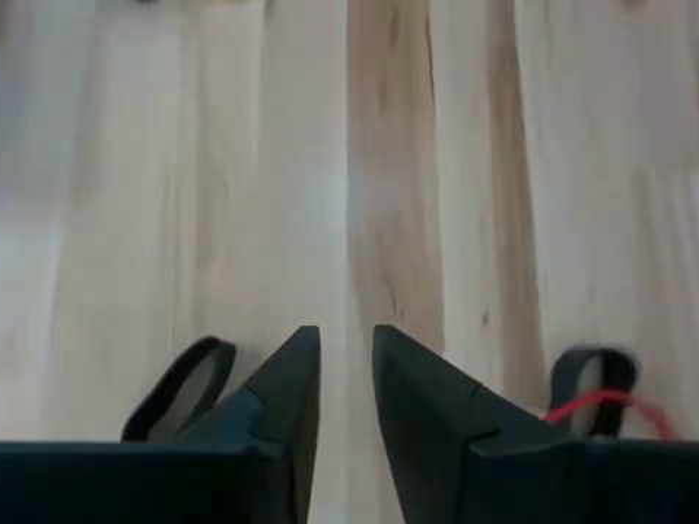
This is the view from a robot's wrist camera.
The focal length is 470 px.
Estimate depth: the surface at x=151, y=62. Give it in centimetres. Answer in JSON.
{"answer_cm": 23.3}
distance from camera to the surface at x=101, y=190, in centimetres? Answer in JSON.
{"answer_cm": 21.6}
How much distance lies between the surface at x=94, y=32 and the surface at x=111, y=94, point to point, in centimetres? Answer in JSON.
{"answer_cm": 3.8}
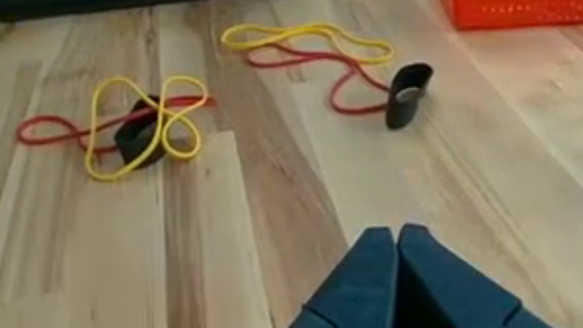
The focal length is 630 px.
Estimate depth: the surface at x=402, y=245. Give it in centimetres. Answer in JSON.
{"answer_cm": 9.5}
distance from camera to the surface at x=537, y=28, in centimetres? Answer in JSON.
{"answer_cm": 49.4}
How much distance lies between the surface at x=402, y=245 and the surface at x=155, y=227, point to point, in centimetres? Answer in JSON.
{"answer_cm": 25.3}
